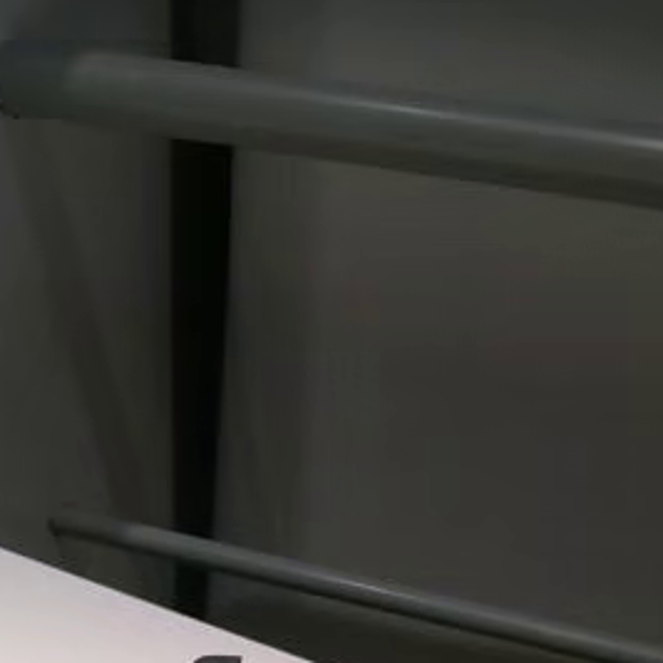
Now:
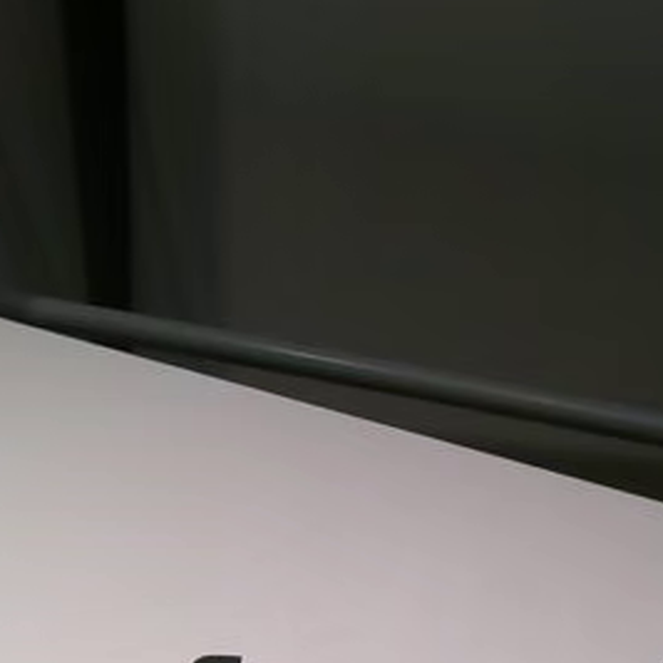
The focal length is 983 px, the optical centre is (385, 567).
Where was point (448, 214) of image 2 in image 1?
[514, 454]
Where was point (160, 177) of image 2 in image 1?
[248, 409]
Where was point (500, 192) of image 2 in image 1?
[563, 437]
